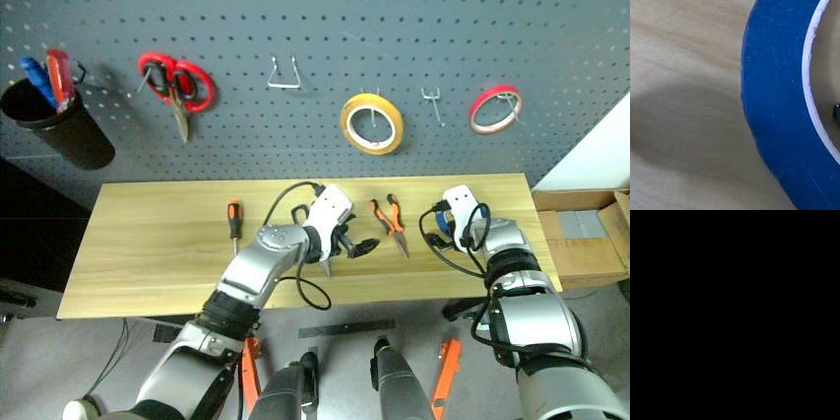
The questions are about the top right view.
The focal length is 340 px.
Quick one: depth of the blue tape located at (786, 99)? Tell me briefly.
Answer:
Its depth is about 10.0 cm.
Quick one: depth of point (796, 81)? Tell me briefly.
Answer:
Its depth is about 10.0 cm.
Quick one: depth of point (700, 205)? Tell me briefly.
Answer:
Its depth is about 10.7 cm.
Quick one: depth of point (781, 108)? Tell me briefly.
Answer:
Its depth is about 10.0 cm.
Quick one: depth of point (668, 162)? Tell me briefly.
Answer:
Its depth is about 10.5 cm.
